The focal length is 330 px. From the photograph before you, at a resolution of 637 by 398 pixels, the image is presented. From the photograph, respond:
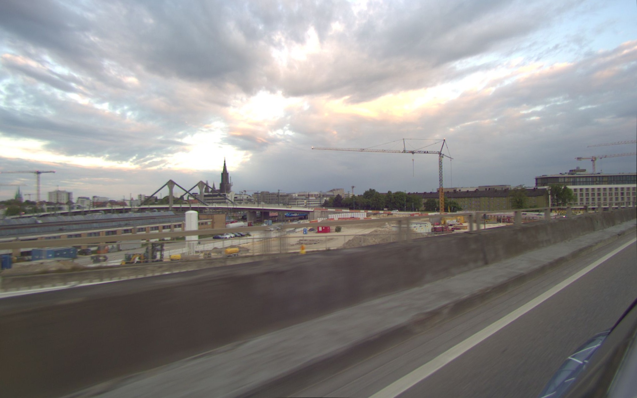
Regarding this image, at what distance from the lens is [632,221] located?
52.0 ft

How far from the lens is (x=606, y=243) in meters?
10.00

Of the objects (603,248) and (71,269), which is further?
(71,269)

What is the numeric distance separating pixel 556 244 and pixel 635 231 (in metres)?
8.31

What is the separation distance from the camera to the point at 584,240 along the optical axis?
31.3ft

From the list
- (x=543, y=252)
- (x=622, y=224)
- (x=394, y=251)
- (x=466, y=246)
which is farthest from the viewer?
(x=394, y=251)

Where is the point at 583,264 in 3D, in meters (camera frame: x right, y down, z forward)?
(5.88, 1.45, 7.18)

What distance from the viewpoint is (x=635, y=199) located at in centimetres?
1907

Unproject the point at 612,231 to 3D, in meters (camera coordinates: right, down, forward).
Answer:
(10.86, 1.26, 11.97)

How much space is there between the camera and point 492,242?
653 centimetres

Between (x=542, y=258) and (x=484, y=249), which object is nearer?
(x=484, y=249)

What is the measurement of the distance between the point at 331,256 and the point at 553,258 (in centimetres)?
1397

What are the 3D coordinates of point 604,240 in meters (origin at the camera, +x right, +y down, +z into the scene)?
(8.75, 1.32, 9.93)

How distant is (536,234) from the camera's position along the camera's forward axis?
8.21m

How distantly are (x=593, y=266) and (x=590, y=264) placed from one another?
0.08 metres

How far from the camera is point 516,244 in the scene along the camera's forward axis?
7293 mm

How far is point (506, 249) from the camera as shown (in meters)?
6.81

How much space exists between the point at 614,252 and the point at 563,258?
2808 millimetres

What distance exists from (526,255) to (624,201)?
14885 millimetres

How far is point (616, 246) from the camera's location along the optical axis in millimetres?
9691

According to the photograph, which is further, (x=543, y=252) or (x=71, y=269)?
(x=71, y=269)

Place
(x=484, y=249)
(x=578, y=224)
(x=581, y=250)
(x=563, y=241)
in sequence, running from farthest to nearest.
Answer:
(x=578, y=224)
(x=563, y=241)
(x=581, y=250)
(x=484, y=249)

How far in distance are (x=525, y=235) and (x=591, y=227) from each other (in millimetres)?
6411
